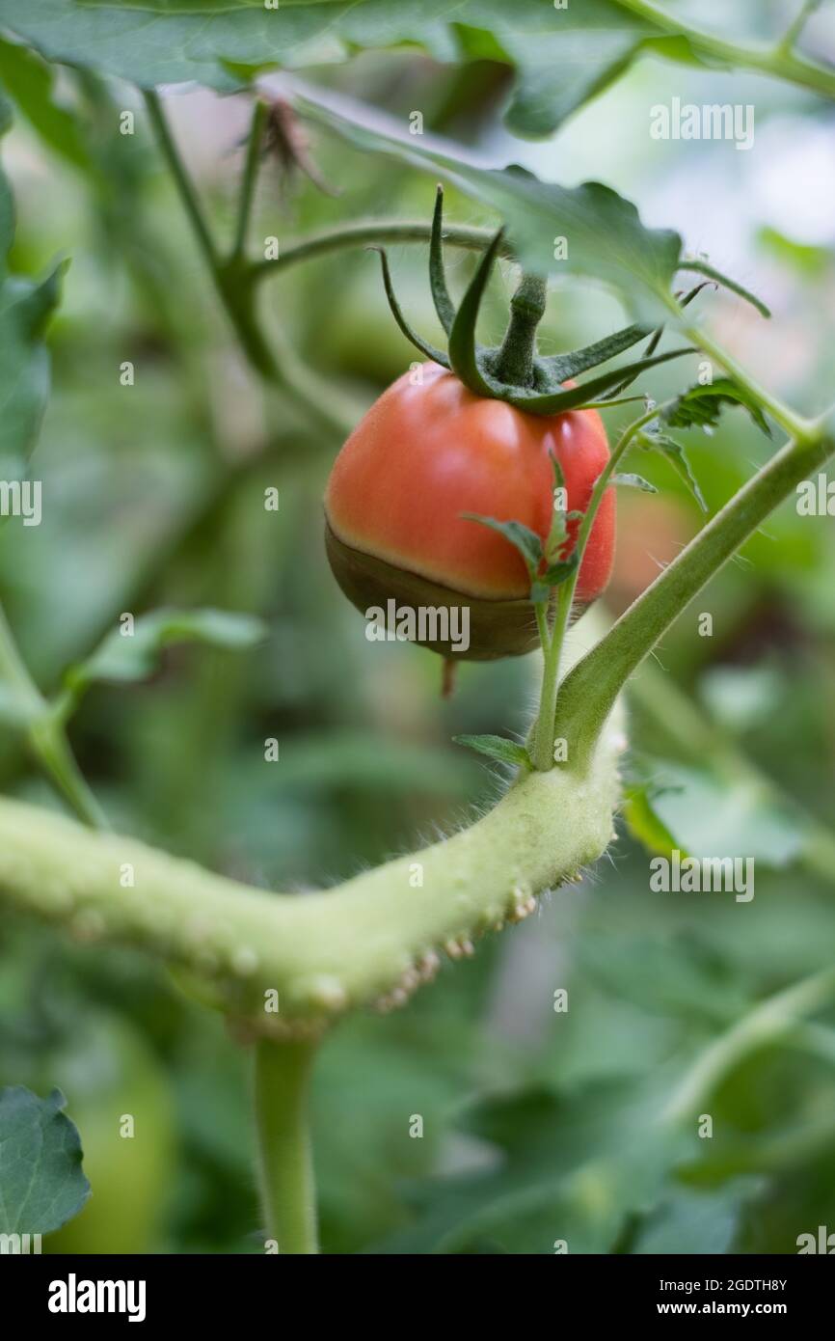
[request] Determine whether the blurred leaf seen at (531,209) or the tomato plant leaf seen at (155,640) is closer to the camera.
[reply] blurred leaf
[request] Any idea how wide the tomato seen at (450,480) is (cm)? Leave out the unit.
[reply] 4.9
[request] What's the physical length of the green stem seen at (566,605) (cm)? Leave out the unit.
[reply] 6.2
